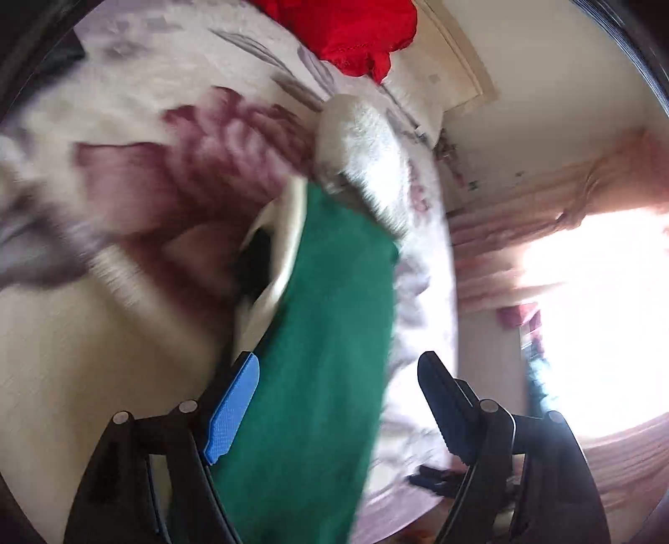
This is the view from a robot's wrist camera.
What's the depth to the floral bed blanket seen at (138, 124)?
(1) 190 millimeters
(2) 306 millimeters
1

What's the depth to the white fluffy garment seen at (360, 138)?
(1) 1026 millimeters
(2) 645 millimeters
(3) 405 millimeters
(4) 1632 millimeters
3

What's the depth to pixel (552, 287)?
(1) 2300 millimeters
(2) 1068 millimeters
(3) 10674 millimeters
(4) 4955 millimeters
2

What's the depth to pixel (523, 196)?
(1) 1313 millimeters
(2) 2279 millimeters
1

